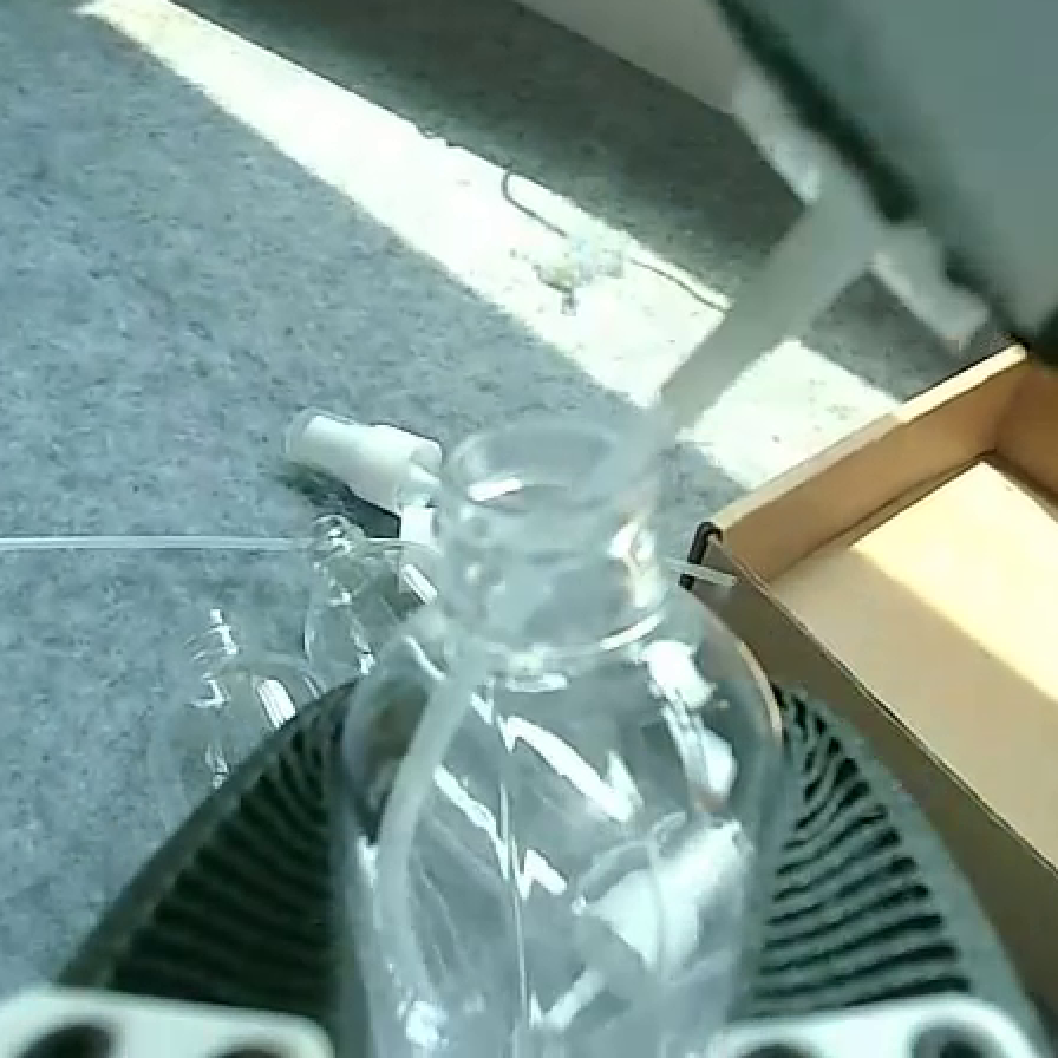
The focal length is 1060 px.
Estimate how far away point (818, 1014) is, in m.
0.080
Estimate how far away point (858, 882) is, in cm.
9.0
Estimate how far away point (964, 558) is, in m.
0.325
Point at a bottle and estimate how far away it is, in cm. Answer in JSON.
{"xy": [563, 738], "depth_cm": 10.2}
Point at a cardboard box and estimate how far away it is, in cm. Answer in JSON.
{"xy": [1002, 575], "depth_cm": 32.2}
